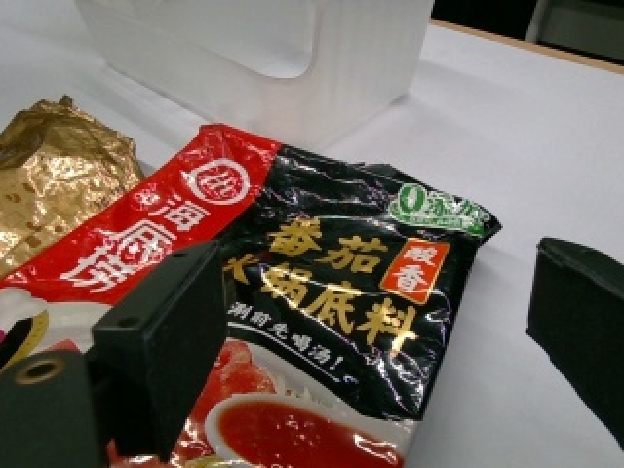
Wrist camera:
[request] From the camera, how far is point x=611, y=340 (inches)?
[reply] 2.7
[request] What's the 3D distance point x=611, y=340 to point x=307, y=355 (inches)?
[reply] 3.2
[request] Camera distance of point x=119, y=151 (inches)?
[reply] 7.9
[request] Tell me the distance between the camera and point x=305, y=342. In inches, please.
[reply] 5.2
[request] What depth does the camera see point x=439, y=82 at (inches)?
[reply] 12.5
[request] Distance of point x=156, y=443 from the lens (inches)?
[reply] 2.6
[request] Give me the depth of point x=117, y=365. In inches, please.
[reply] 2.5
